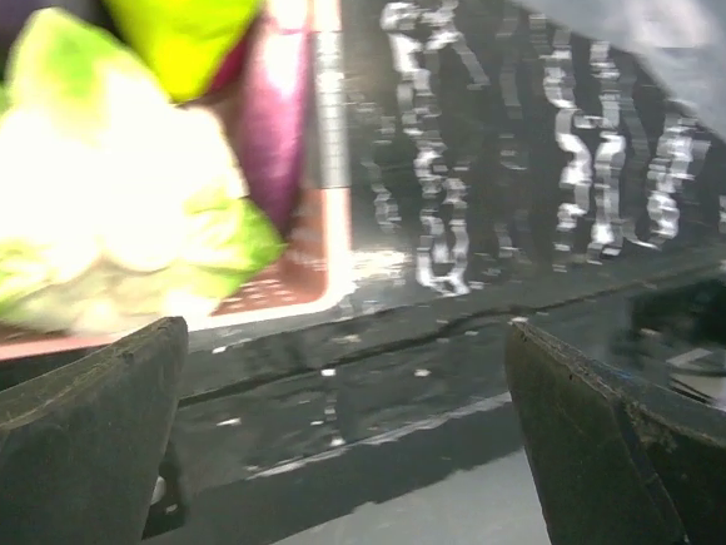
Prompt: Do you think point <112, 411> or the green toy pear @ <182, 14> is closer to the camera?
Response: point <112, 411>

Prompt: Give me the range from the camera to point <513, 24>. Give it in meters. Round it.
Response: 0.41

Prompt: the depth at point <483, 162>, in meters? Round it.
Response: 0.42

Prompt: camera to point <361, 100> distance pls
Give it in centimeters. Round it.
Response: 37

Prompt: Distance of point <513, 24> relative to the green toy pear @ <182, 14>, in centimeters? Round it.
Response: 28

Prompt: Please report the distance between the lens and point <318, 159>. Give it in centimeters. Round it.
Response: 29

